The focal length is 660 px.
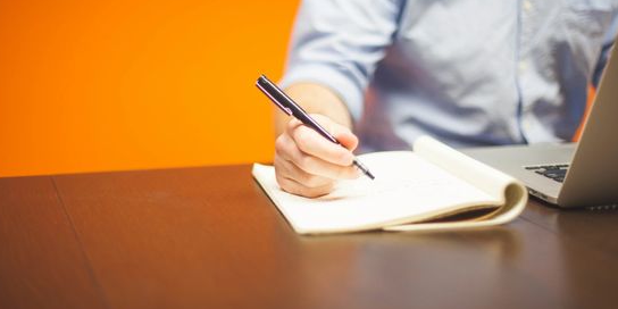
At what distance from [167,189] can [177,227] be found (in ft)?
0.50

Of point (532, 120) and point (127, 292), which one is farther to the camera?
point (532, 120)

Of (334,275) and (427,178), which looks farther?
(427,178)

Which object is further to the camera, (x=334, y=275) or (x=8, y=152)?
(x=8, y=152)

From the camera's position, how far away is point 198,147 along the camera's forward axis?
205cm

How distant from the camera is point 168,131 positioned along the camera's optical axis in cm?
199

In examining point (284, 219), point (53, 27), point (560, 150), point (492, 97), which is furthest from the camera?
point (53, 27)

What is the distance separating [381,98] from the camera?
3.91 feet

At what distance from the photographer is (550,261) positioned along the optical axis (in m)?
0.52

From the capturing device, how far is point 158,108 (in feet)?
6.43

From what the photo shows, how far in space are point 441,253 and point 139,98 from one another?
1543mm

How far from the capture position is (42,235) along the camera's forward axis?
22.5 inches

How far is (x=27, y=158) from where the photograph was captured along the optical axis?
1833mm

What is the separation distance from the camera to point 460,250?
54 cm

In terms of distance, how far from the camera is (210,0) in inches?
77.1

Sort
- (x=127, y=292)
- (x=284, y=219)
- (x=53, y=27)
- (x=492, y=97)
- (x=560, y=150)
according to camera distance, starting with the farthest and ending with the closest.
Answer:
(x=53, y=27)
(x=492, y=97)
(x=560, y=150)
(x=284, y=219)
(x=127, y=292)

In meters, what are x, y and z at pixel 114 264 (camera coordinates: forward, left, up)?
(0.50, 0.15, -0.08)

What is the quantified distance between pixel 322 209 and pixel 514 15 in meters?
0.70

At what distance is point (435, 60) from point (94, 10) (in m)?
1.09

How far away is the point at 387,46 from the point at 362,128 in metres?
0.17

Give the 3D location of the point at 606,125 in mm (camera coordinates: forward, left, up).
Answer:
(587, -264, 26)

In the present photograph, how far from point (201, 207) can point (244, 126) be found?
1452 millimetres

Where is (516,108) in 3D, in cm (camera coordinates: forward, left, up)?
(117, -37, 8)
